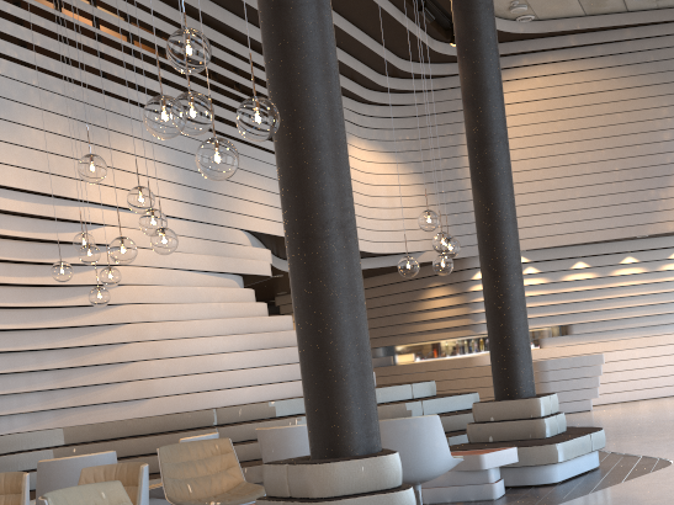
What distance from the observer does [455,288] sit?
59.8 feet

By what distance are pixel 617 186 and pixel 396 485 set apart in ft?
42.6

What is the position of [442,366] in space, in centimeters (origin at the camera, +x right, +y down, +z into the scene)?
(186, 199, 1891)

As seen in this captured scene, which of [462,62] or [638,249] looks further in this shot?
[638,249]

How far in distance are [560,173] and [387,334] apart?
172 inches

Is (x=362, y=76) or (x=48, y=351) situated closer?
(x=48, y=351)

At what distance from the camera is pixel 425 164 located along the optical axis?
17871mm

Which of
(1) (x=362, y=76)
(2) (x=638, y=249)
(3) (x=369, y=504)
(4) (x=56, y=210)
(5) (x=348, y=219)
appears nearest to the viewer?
(3) (x=369, y=504)

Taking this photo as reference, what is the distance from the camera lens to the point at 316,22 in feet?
18.6

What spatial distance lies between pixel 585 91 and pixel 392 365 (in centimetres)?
608

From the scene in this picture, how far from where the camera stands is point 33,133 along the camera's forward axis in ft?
30.7

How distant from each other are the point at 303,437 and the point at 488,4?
4.24 m

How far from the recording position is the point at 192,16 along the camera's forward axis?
1270cm

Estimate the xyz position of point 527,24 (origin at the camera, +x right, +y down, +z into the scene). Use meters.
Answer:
(2.95, -3.48, 17.25)

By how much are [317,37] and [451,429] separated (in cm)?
614

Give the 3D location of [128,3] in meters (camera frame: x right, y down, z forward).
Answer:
(-2.08, -2.47, 11.54)

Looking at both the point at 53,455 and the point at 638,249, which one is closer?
the point at 53,455

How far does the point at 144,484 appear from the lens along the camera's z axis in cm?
588

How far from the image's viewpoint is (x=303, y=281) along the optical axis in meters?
5.53

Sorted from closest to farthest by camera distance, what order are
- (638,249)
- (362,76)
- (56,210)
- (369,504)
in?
(369,504), (56,210), (362,76), (638,249)

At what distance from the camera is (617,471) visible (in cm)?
916

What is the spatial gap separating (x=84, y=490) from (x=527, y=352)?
215 inches

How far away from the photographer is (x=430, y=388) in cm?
1160
